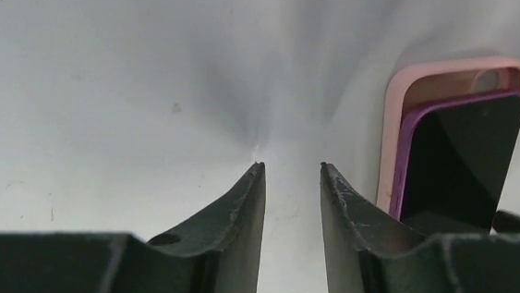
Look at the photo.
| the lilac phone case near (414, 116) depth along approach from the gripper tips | 2.4 centimetres |
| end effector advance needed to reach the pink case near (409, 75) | 4.0 centimetres |
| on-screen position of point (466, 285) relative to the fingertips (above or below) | Below |
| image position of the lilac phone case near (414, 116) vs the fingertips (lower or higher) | Higher |
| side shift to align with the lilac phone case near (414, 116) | Right: 5.5 centimetres |
